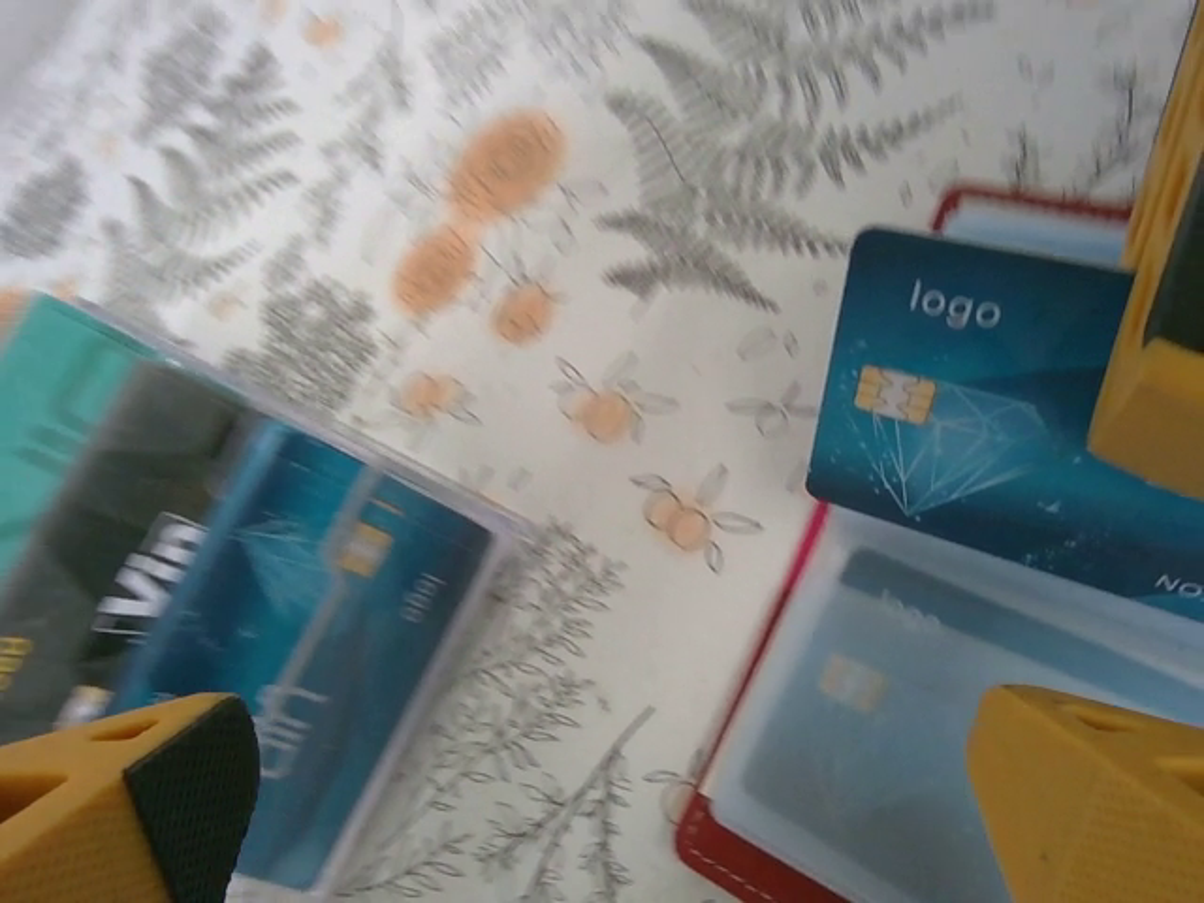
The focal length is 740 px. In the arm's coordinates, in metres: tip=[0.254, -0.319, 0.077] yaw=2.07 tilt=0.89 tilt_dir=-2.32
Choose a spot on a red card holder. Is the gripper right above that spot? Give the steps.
Red card holder: at (755, 875)
Going straight down, the gripper lands at: (724, 734)
Gap right in the picture ≈ 0.002 m
Gap up in the picture ≈ -0.025 m
Picture right, in the arm's axes = (cos(yaw), sin(yaw)) = (cos(2.07), sin(2.07)) = (-0.479, 0.878)
Picture up, in the arm's axes = (-sin(yaw), cos(yaw)) = (-0.878, -0.479)
Move = gap right * picture right + gap up * picture up = 0.002 * (-0.479, 0.878) + (-0.025) * (-0.878, -0.479) = (0.021, 0.014) m
Target = tip + move = (0.254, -0.319) + (0.021, 0.014) = (0.275, -0.305) m
Length of the move = sqrt(0.021^2 + 0.014^2) = 0.025 m
Lined up (within 0.02 m)? 0.025 >= 0.02, so no
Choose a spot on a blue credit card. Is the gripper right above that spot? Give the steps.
Blue credit card: at (320, 597)
Going straight down, the gripper lands at: (724, 734)
Gap right in the picture ≈ -0.083 m
Gap up in the picture ≈ 0.029 m
Picture right, in the arm's axes = (cos(yaw), sin(yaw)) = (cos(2.07), sin(2.07)) = (-0.479, 0.878)
Picture up, in the arm's axes = (-sin(yaw), cos(yaw)) = (-0.878, -0.479)
Move = gap right * picture right + gap up * picture up = -0.083 * (-0.479, 0.878) + 0.029 * (-0.878, -0.479) = (0.014, -0.087) m
Target = tip + move = (0.254, -0.319) + (0.014, -0.087) = (0.268, -0.406) m
Length of the move = sqrt(0.014^2 + (-0.087)^2) = 0.088 m
Lined up (within 0.02 m)? 0.088 >= 0.02, so no
